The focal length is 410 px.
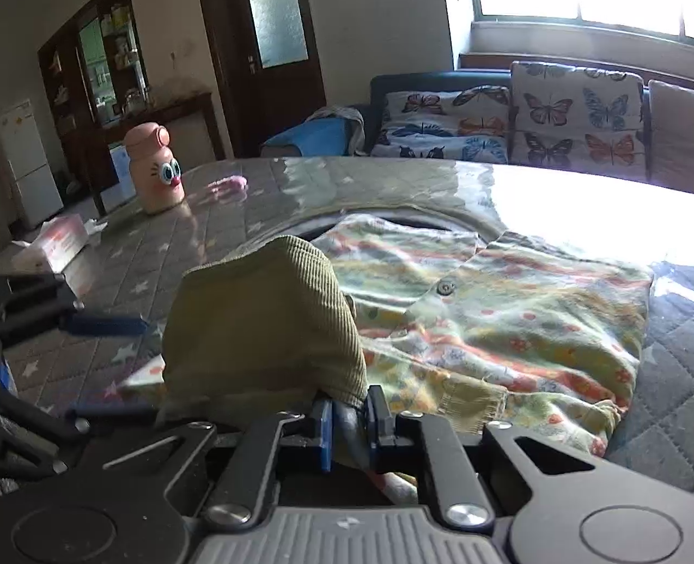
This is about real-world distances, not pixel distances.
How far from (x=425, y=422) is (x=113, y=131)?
2.989 meters

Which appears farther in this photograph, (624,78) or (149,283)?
(624,78)

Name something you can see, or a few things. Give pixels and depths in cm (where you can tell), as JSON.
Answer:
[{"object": "bottle", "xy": [154, 166], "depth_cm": 59.8}, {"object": "fridge", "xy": [29, 161], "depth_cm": 349.5}, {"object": "wooden door", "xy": [266, 13], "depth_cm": 238.6}, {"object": "glass-fronted cabinet", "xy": [96, 57]}, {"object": "shirt", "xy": [500, 324], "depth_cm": 26.5}, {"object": "tissue box", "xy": [58, 243], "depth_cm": 50.7}]

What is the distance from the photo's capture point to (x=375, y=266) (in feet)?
1.233

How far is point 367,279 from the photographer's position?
1.183ft

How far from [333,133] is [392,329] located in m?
1.584

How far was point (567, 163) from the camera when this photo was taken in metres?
1.461

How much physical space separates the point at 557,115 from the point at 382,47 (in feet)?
3.296

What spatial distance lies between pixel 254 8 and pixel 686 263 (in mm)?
3043

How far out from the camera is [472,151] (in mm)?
1570

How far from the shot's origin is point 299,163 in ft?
2.405

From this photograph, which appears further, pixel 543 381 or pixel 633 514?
pixel 543 381

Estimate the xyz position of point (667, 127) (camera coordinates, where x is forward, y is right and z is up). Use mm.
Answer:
(1204, 1338, 665)

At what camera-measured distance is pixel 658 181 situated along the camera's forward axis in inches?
50.88

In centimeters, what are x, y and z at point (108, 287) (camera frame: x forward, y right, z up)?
(43.3, -29.1, -0.5)

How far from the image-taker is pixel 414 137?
5.581 ft

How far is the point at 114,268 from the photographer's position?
0.479 m
